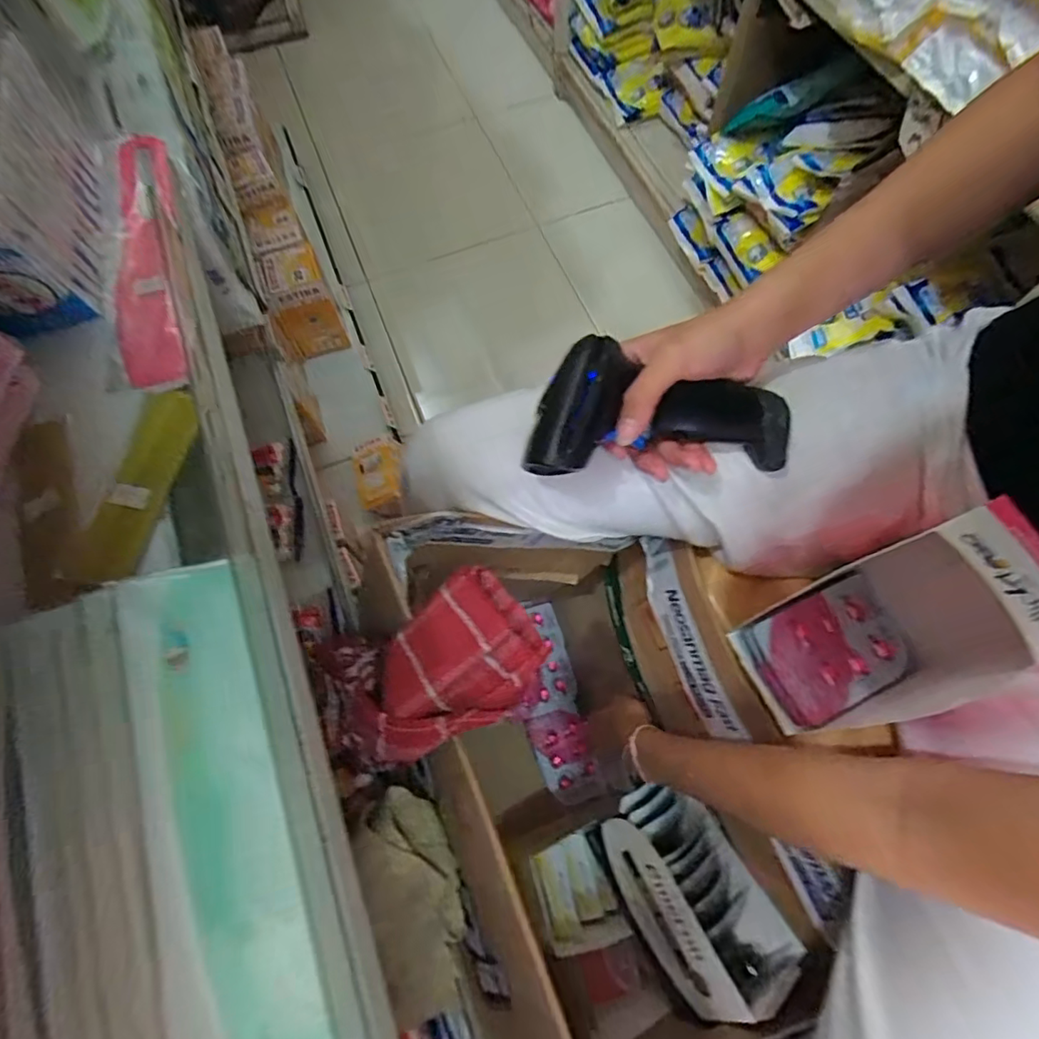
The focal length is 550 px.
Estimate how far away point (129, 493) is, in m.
0.30
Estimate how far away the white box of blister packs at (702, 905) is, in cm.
51.7
